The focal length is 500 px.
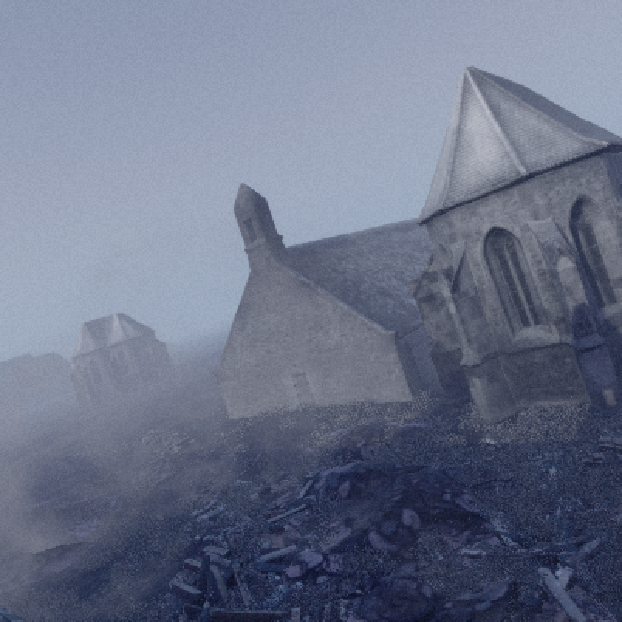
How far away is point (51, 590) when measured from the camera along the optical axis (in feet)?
51.5

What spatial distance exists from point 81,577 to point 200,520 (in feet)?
13.3

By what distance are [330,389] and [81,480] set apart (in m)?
15.8

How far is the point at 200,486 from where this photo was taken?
21.0 m

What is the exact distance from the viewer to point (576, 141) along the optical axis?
16162mm

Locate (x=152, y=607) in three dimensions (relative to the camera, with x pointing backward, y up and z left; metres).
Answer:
(-12.10, -7.18, 3.89)

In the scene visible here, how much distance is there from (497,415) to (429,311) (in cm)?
486

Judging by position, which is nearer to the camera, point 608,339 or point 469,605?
point 469,605

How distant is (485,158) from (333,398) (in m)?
14.7

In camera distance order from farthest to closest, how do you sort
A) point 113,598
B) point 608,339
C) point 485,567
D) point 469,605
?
point 608,339 → point 113,598 → point 485,567 → point 469,605

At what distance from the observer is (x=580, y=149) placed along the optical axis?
15853mm

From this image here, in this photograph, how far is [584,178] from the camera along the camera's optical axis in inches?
621

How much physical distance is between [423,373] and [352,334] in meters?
4.10

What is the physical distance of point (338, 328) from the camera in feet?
82.7

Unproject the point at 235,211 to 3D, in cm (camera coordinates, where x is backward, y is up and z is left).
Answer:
(-2796, 574, 438)

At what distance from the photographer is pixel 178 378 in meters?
70.4

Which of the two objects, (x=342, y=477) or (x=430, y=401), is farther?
(x=430, y=401)

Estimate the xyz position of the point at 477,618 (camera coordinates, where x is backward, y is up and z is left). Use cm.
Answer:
(-822, -486, -261)

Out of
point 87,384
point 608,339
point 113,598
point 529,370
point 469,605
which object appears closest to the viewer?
point 469,605

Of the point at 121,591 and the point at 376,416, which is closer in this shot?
the point at 121,591

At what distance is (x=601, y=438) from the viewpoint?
13.4m

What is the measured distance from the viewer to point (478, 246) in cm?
1683

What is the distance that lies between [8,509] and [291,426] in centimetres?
1709
